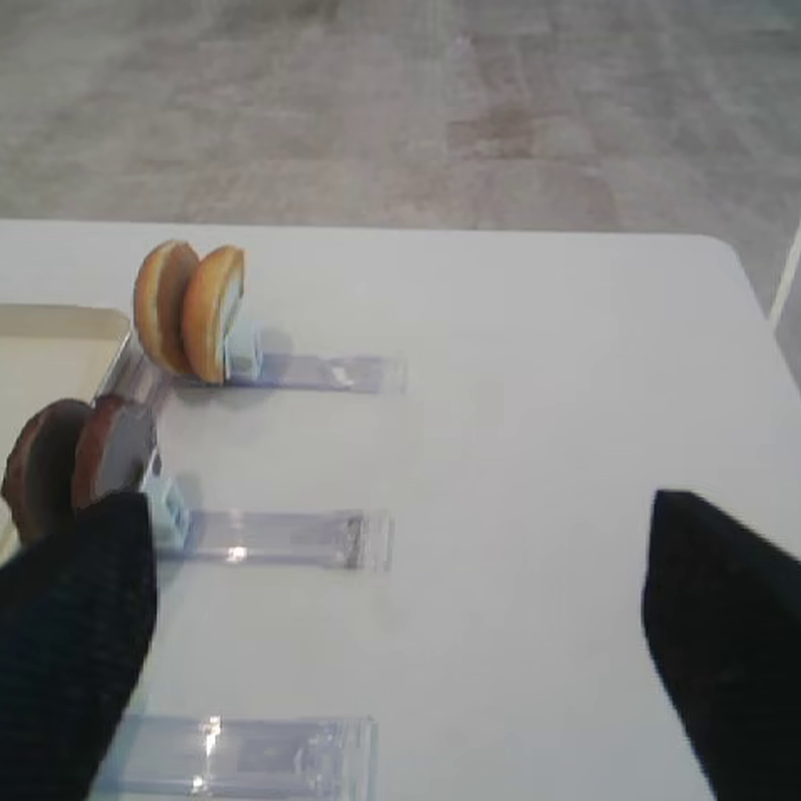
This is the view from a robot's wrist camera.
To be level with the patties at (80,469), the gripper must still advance 258 mm.
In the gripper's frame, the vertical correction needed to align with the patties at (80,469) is 126 mm down.
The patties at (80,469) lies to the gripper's left.
